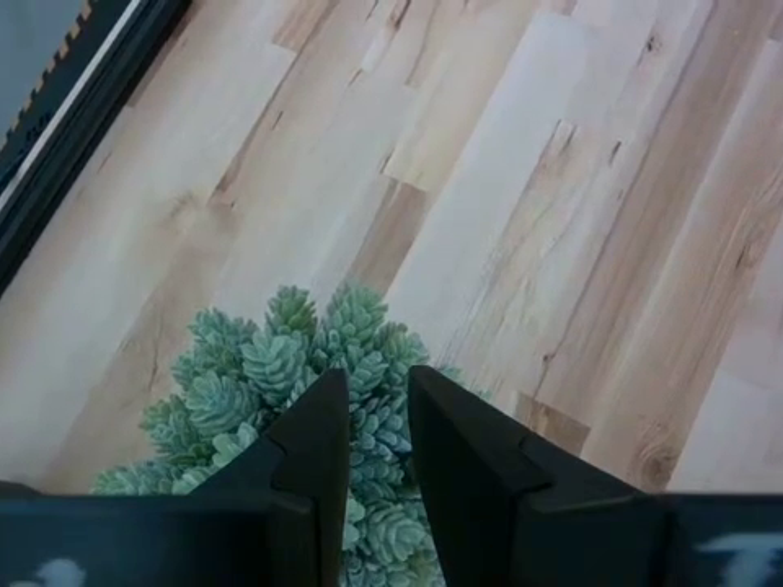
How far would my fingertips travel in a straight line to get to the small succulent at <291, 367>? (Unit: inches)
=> 2.9
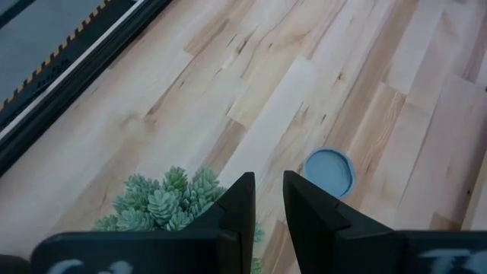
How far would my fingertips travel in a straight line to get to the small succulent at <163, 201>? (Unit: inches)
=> 3.8
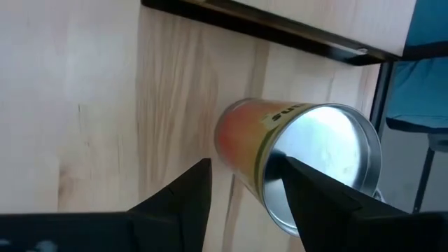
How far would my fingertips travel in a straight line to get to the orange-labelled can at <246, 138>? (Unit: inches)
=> 0.8
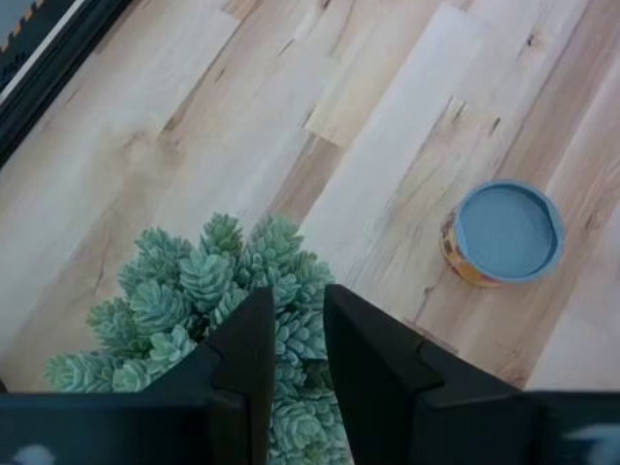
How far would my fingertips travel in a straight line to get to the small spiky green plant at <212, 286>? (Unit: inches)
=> 2.8
